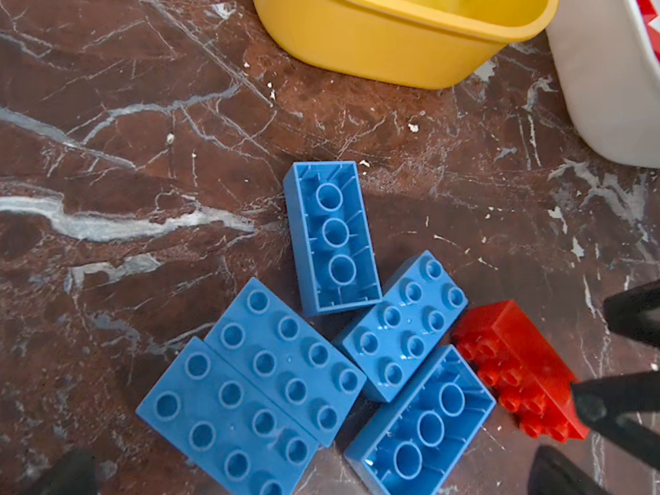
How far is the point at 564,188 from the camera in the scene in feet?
0.95

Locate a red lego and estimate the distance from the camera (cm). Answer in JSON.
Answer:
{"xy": [522, 372], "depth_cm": 20.8}

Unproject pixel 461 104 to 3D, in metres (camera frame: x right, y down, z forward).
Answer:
(0.083, -0.085, 0.276)

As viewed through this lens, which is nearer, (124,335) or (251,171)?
(124,335)

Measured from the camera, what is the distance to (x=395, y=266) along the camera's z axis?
230 mm

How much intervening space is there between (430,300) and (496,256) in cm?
6.9

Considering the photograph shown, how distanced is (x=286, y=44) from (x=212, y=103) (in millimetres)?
49

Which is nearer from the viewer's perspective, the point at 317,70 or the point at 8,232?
the point at 8,232

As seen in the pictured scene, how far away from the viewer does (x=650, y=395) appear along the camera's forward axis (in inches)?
5.82

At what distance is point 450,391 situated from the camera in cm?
20.3

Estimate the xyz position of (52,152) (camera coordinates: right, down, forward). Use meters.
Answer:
(-0.120, -0.039, 0.181)

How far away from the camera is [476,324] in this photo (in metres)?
0.22

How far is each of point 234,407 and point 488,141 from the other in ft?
0.70

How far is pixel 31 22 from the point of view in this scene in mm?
191

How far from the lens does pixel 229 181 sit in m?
0.21

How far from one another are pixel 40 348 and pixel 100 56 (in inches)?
4.96

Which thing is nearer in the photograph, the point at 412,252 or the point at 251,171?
the point at 251,171

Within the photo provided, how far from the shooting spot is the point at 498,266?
0.25 meters
